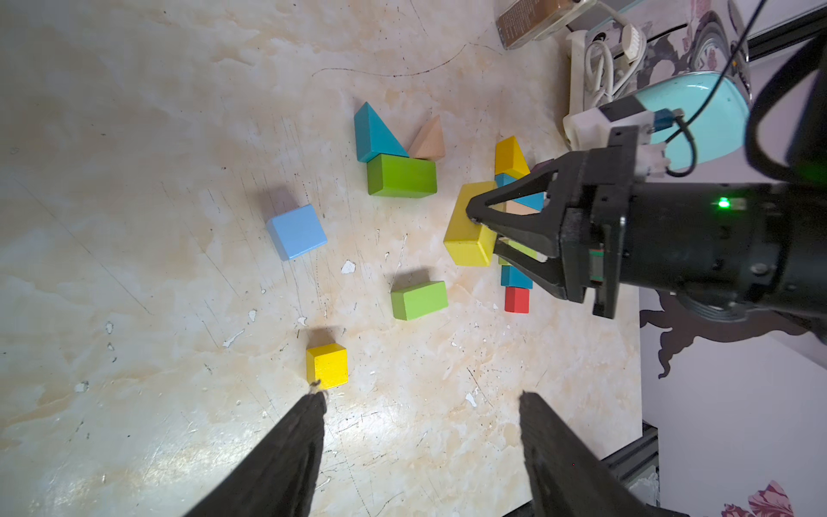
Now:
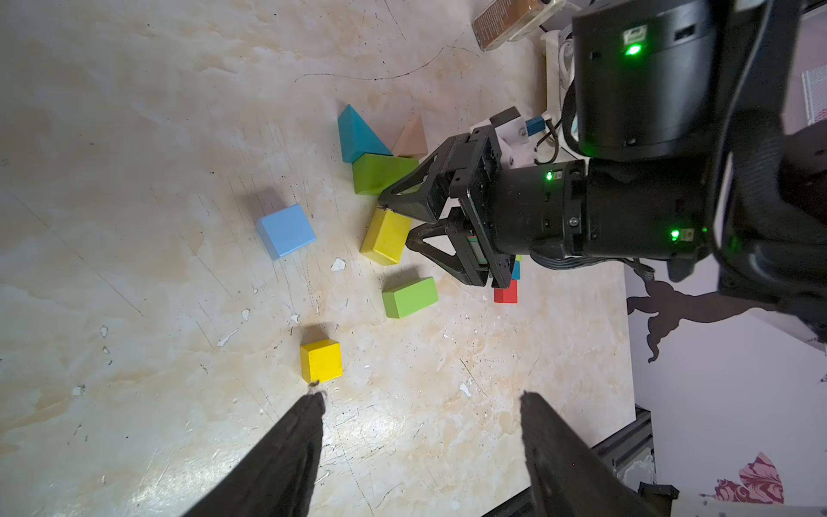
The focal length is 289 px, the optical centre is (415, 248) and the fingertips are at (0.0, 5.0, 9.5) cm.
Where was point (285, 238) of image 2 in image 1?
[296, 239]
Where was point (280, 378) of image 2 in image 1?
[284, 381]
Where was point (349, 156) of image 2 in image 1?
[365, 155]
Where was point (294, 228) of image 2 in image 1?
[306, 228]
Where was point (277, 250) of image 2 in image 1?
[287, 250]
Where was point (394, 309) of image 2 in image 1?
[402, 311]
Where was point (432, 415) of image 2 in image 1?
[436, 424]
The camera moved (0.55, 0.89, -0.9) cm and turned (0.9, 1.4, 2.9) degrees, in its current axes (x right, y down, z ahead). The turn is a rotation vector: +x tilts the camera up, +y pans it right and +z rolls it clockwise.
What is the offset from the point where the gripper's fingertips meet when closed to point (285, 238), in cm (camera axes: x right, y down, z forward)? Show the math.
In image 1: (296, 239)
Lens distortion: small
Without the rotation = (296, 239) rotated by (-0.9, -1.4, -2.9) degrees = (287, 250)
Disparity in y = 250 - 238 = 12 px
Pixels from centre = 250 - 248 = 2 px
Depth = (focal length * move down - pixels from centre * move ahead) / disparity = (289 * 0.89 - 2 * (-0.9)) / 12 = (257.21 - (-1.8)) / 12 = 259.01 / 12 = 21.6 cm
Right of the camera = (x - centre x) * depth / focal length = (285 - 415) * 21.6 / 289 = -9.7 cm
Down from the camera = (y - centre y) * depth / focal length = (238 - 248) * 21.6 / 289 = -0.7 cm
Offset = (right, down, depth) - fingertips = (-9.7, -0.7, 21.6) - (0.0, 5.0, 9.5) = (-9.7, -5.7, 12.1) cm
Would the fingertips close on that exact spot? no
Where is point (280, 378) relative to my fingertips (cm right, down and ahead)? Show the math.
In image 1: (284, 381)
Lens distortion: small
Without the rotation = (284, 381) rotated by (-0.9, -1.4, -2.9) degrees = (282, 395)
Disparity in y = 395 - 378 = 17 px
Pixels from centre = 395 - 248 = 147 px
Depth = (focal length * move down - pixels from centre * move ahead) / disparity = (289 * 0.89 - 147 * (-0.9)) / 17 = (257.21 - (-132.3)) / 17 = 389.51 / 17 = 22.9 cm
Right of the camera: about -10.8 cm
Down from the camera: about 9.7 cm
Offset = (right, down, depth) - fingertips = (-10.8, 9.7, 22.9) - (0.0, 5.0, 9.5) = (-10.8, 4.7, 13.4) cm
Would the fingertips close on that exact spot? no
